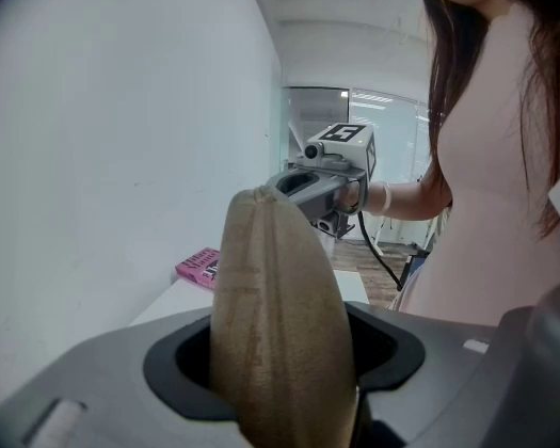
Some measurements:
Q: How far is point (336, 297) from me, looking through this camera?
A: 7.0 cm.
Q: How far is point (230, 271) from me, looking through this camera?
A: 7.1 cm.
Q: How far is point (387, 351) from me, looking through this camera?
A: 4.7 cm.
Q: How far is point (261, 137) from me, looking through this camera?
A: 124.8 cm.
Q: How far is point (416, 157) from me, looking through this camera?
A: 213.2 cm.
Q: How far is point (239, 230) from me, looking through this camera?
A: 7.9 cm.
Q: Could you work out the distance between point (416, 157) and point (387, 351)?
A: 334.1 cm.
